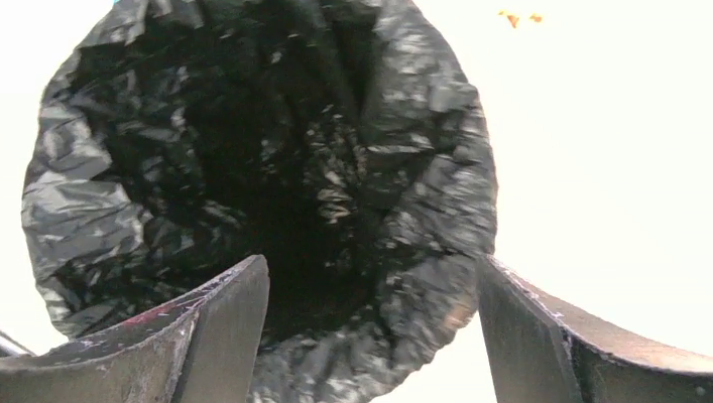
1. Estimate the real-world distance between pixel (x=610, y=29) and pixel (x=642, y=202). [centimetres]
The distance is about 19 centimetres.
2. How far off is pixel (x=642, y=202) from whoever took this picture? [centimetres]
About 44 centimetres from the camera.
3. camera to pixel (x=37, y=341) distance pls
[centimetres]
Pixel (x=37, y=341) sits about 53 centimetres away.
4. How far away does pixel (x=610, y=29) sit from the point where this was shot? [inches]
Roughly 18 inches.
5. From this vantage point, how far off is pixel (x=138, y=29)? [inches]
9 inches.
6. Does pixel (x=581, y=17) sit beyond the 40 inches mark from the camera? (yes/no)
no
